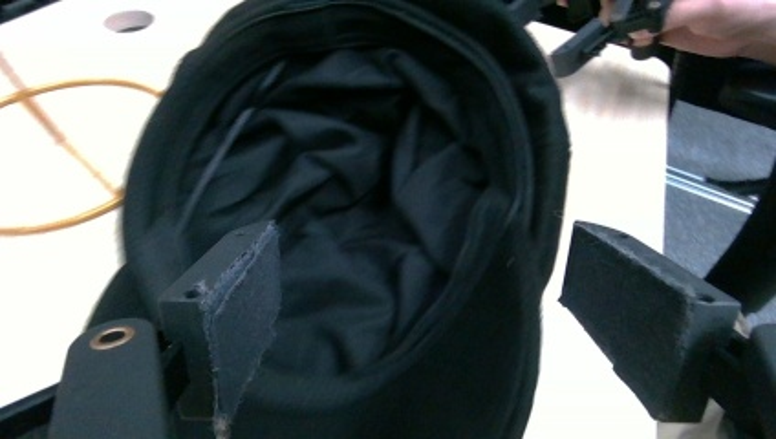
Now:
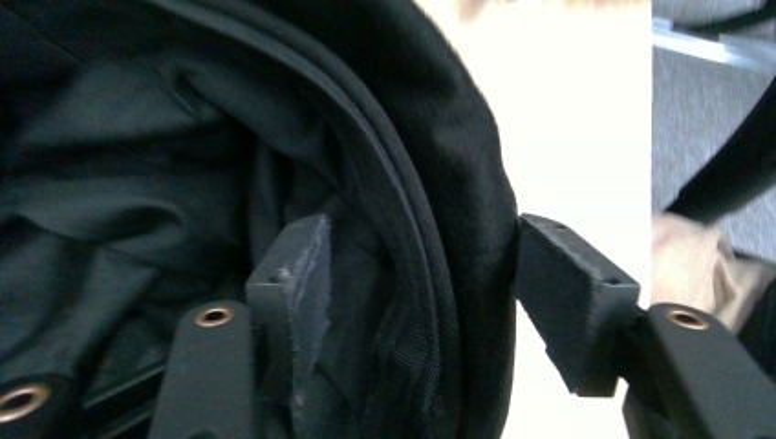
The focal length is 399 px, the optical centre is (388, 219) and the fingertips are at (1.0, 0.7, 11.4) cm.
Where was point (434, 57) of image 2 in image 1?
[534, 55]
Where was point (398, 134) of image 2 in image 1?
[512, 87]
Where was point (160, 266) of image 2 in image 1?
[334, 170]
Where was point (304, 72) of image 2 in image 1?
[467, 53]
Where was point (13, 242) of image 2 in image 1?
[263, 137]
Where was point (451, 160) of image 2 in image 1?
[535, 101]
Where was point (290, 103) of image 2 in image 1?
[445, 81]
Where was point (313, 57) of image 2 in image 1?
[473, 47]
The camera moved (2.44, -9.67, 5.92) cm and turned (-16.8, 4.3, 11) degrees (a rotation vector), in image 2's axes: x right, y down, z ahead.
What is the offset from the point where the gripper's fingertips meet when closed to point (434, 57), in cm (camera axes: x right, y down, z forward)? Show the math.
Match in image 1: (534, 55)
Lens distortion: small
Corrected for the turn = (534, 55) rotated by (16.8, -4.3, -11) degrees = (474, -128)
Shift in y = -128 - 57 = -185 px
Pixels from centre = -128 - 219 = -347 px
Depth = (focal length · move down - pixels from centre · move ahead) / shift = (399 · (-9.67) - (-347) · 5.92) / (-185) = (-3858.33 - (-2054.24)) / (-185) = -1804.09 / (-185) = 9.8 cm
Right of the camera = (x - centre x) · depth / focal length = (434 - 388) · 9.8 / 399 = 1.1 cm
Down from the camera = (y - centre y) · depth / focal length = (57 - 219) · 9.8 / 399 = -4.0 cm
From the fingertips = (right, down, depth) - fingertips = (1.1, -4.0, 9.8) - (1.0, 0.7, 11.4) = (0.1, -4.7, -1.6) cm
Between the fingers? no
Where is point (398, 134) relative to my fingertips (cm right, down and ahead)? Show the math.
Match in image 1: (512, 87)
Lens distortion: small
Corrected for the turn = (512, 87) rotated by (16.8, -4.3, -11) degrees = (454, -80)
Shift in y = -80 - 134 = -214 px
Pixels from centre = -80 - 219 = -299 px
Depth = (focal length · move down - pixels from centre · move ahead) / shift = (399 · (-9.67) - (-299) · 5.92) / (-214) = (-3858.33 - (-1770.08)) / (-214) = -2088.25 / (-214) = 9.8 cm
Right of the camera = (x - centre x) · depth / focal length = (398 - 388) · 9.8 / 399 = 0.2 cm
Down from the camera = (y - centre y) · depth / focal length = (134 - 219) · 9.8 / 399 = -2.1 cm
From the fingertips = (right, down, depth) - fingertips = (0.2, -2.1, 9.8) - (1.0, 0.7, 11.4) = (-0.8, -2.8, -1.6) cm
Between the fingers? no
